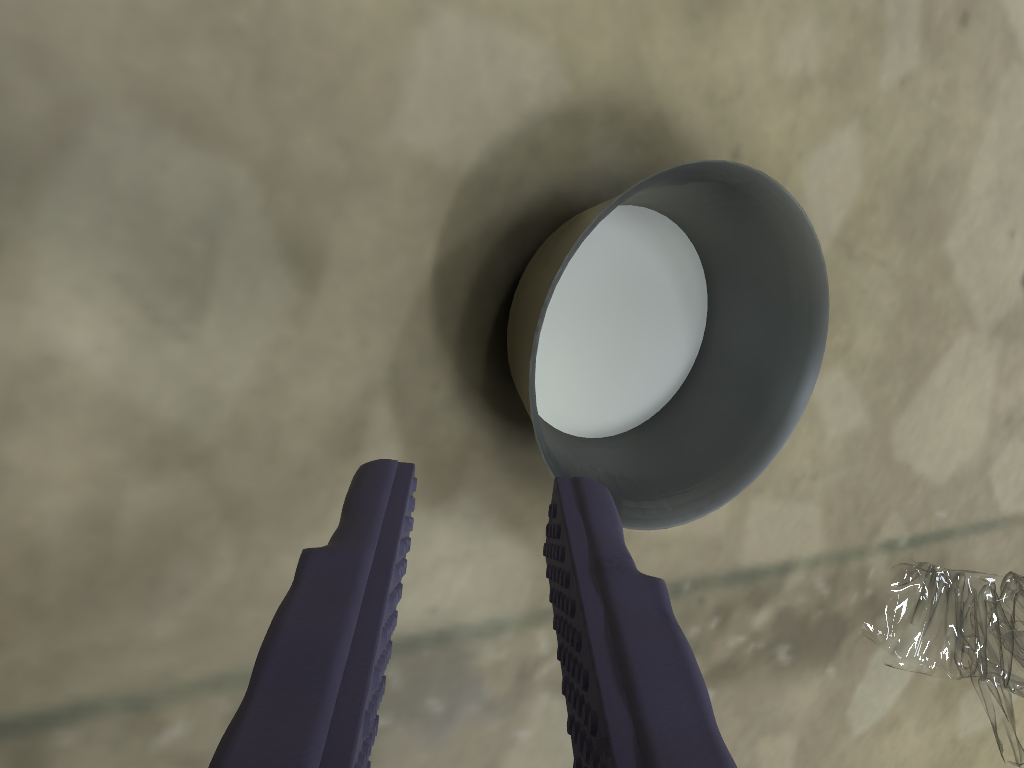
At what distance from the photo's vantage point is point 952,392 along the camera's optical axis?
379mm

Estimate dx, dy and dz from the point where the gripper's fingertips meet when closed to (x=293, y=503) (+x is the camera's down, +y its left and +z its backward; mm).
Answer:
(10, 56, -72)

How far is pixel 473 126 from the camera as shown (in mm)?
233

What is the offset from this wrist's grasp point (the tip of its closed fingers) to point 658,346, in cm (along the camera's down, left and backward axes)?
(-3.7, -5.6, -12.0)

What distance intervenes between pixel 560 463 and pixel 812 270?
0.327 ft

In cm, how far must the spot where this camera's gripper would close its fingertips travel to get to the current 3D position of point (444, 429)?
9.1

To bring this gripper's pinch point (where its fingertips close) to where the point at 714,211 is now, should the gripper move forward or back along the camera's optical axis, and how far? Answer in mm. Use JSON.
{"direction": "forward", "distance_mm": 94}

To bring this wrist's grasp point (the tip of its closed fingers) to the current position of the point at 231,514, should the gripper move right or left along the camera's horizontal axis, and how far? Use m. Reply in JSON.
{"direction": "left", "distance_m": 0.071}

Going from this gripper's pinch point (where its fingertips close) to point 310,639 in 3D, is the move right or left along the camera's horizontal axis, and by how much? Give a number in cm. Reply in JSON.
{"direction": "left", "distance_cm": 1.9}

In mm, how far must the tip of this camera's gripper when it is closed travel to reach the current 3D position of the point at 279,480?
90

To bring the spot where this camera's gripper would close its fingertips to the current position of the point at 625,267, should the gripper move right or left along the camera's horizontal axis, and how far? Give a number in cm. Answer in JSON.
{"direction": "right", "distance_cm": 4.3}

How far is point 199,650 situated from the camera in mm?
237

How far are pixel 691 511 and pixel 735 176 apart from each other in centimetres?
10.2

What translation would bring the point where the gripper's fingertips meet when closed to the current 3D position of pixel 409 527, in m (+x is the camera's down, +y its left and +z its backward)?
(0.001, 0.012, 0.019)

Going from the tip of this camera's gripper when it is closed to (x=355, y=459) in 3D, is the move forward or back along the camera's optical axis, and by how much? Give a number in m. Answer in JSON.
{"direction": "forward", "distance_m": 0.078}

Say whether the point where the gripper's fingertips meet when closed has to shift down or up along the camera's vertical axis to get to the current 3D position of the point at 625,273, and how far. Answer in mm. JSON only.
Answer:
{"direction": "up", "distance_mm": 60}

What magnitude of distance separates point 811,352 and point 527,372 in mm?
102

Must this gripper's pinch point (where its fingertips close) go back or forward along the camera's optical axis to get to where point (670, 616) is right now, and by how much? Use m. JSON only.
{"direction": "back", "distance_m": 0.047}

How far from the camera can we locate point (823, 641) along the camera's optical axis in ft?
1.262

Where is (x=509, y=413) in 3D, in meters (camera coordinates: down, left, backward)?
(0.009, 0.001, -0.265)
